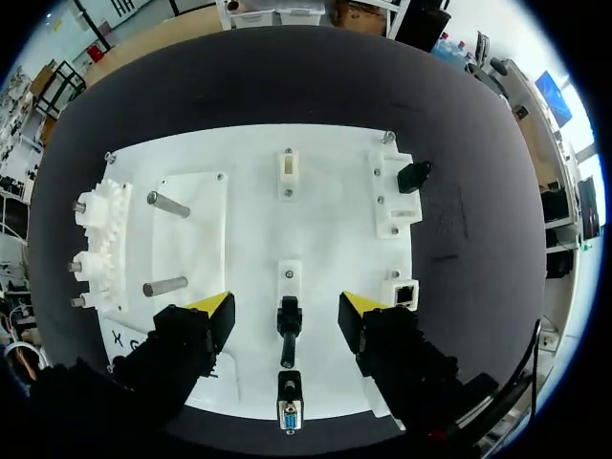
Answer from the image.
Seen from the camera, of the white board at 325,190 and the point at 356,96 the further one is the point at 356,96.
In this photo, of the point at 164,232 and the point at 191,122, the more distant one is the point at 191,122.
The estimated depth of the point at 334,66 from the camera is 17 centimeters.
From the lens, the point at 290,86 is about 17 centimeters away.
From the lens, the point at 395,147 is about 15 centimeters away.
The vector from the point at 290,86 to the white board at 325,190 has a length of 12 centimeters.
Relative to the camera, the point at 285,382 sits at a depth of 10 centimeters.
